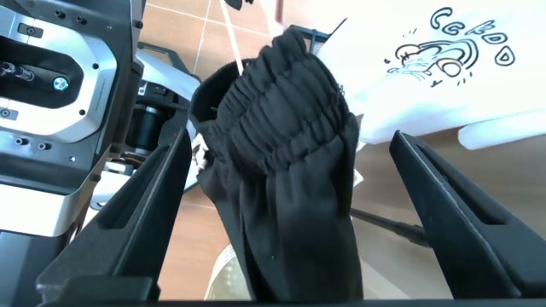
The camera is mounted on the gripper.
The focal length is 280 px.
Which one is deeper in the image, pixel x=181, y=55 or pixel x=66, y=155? pixel x=181, y=55
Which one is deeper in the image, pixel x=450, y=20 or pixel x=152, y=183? pixel x=450, y=20
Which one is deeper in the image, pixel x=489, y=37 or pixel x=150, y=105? pixel x=150, y=105
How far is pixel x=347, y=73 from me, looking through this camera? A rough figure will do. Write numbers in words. seven hundred eighty-four millimetres
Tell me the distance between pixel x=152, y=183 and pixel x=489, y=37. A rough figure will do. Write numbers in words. five hundred eighty-two millimetres
